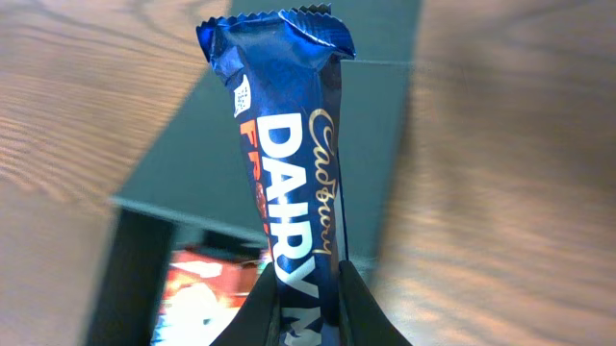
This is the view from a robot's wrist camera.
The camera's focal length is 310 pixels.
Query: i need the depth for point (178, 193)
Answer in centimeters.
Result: ~22.9 centimeters.
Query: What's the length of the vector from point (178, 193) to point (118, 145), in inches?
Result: ~7.0 inches.
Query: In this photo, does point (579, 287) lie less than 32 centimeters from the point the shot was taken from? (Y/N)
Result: Y.
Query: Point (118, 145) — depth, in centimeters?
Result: ~35.3 centimeters.
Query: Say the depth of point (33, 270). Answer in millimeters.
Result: ~361 millimeters.
